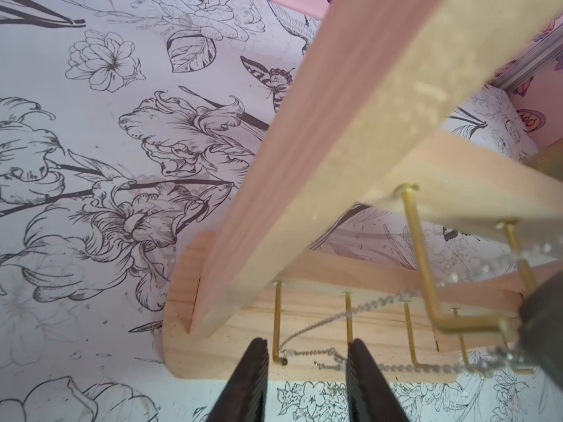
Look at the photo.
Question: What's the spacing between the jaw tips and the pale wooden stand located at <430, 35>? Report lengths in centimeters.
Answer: 9.3

